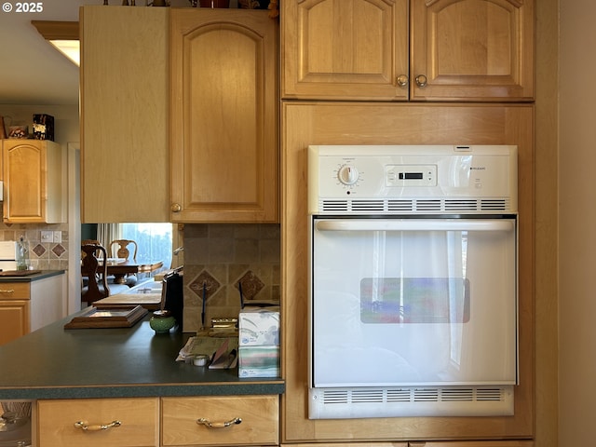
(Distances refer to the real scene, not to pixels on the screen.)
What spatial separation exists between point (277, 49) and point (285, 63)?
12.0 inches

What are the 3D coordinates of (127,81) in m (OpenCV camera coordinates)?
(-0.63, -0.53, 1.72)

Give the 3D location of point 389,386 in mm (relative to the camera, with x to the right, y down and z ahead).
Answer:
(287, 508, 1454)

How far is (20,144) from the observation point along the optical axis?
173 inches

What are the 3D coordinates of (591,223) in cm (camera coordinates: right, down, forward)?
(85, 0, 134)

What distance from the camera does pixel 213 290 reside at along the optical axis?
213 centimetres

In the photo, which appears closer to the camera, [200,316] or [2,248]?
[200,316]

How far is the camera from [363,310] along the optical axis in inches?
56.7

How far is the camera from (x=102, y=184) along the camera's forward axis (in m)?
1.73

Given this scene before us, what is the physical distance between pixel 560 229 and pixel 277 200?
0.96 metres

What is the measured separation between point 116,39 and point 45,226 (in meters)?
3.60

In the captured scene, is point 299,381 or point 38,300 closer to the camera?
point 299,381

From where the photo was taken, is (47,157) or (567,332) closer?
(567,332)

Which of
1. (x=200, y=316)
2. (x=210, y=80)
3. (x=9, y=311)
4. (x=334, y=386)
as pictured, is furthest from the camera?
(x=9, y=311)

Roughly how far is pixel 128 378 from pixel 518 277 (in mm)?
1277

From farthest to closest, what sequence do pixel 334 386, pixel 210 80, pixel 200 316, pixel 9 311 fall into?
pixel 9 311 > pixel 200 316 > pixel 210 80 > pixel 334 386

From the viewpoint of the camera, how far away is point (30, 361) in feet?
5.35

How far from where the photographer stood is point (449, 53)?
1.49 metres

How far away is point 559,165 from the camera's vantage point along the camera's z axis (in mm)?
1496

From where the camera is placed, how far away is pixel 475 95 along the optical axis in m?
1.50

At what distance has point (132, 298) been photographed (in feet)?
8.77

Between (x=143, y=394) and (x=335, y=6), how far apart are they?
135cm

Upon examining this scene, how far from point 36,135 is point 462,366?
14.5 ft
